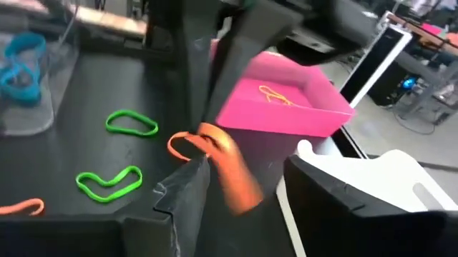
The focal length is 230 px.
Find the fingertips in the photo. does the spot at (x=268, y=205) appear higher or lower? The spot at (x=268, y=205) is lower in the photo.
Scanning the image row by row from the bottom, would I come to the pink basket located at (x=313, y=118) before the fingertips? No.
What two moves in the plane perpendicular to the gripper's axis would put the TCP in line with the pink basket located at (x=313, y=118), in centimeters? The in-plane displacement from the gripper axis to the pink basket located at (x=313, y=118) amounts to 13.6 centimeters to the right and 7.2 centimeters down.
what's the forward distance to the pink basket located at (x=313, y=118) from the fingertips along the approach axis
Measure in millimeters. Around 282 millimeters to go.
